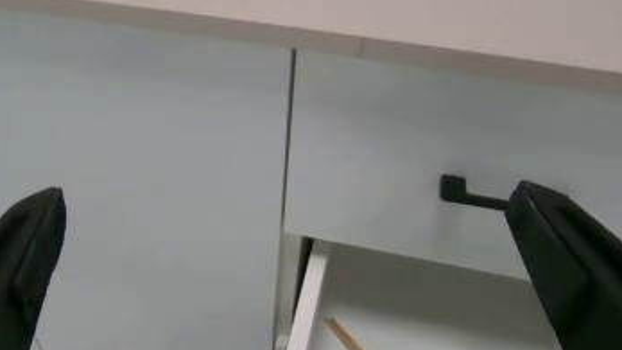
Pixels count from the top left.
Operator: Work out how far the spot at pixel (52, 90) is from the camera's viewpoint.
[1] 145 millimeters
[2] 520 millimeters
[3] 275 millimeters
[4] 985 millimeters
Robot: 2
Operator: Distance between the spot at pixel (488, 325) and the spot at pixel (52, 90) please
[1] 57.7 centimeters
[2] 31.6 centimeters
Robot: 1
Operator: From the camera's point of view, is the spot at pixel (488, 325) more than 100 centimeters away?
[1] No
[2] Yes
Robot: 1
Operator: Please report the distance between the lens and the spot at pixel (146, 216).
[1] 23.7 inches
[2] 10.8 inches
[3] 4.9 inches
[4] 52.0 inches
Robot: 1
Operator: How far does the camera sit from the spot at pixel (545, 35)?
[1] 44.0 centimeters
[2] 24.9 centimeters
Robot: 1
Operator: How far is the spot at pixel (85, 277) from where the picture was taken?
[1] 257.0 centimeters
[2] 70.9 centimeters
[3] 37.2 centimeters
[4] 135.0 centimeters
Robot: 2
